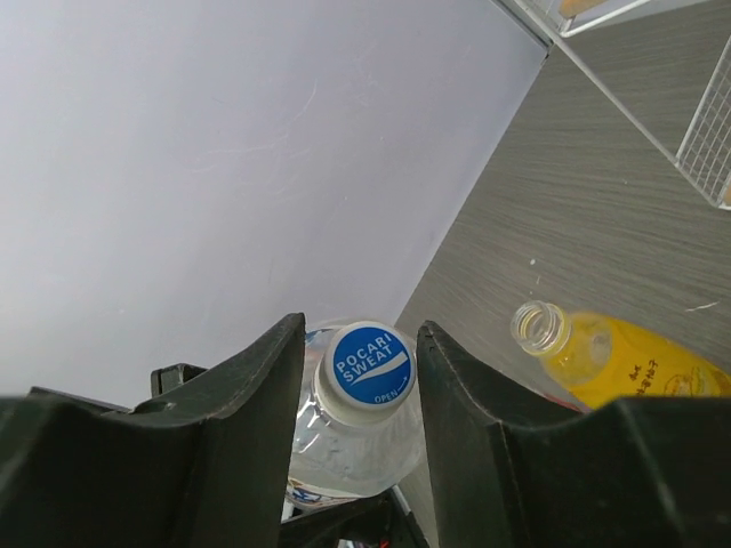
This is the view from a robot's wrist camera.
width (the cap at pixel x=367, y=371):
2.8 cm
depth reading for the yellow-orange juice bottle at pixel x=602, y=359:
24.6 cm
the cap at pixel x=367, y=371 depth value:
13.6 cm
